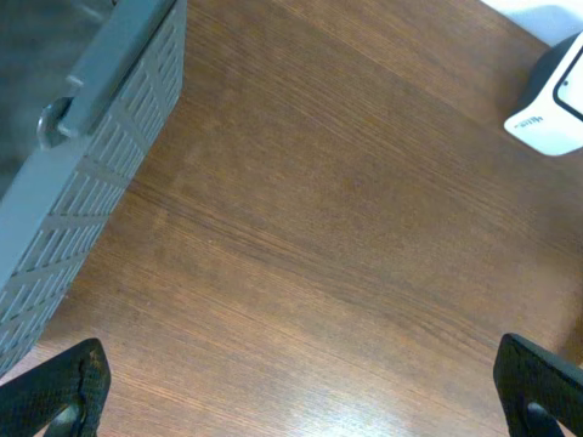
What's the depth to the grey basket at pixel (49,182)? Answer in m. 0.155 m
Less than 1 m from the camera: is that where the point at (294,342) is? yep
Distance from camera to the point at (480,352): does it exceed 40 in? nope
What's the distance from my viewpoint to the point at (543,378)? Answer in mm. 76 mm
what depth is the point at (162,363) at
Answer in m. 0.421 m
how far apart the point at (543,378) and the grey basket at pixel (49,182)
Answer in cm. 17.0 cm
